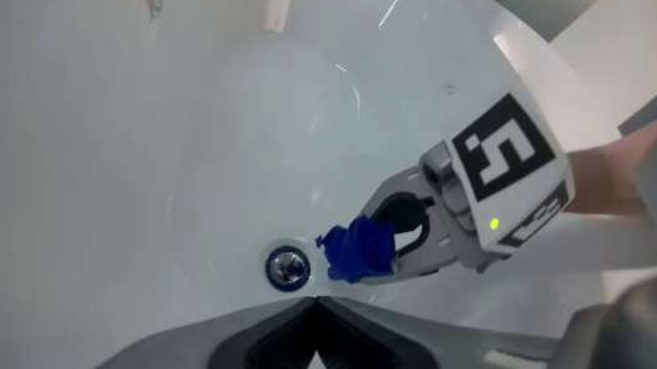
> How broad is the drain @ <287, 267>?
~58mm
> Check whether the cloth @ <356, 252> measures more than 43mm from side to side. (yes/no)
yes
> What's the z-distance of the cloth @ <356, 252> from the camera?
~150mm
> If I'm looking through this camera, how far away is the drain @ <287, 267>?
~241mm
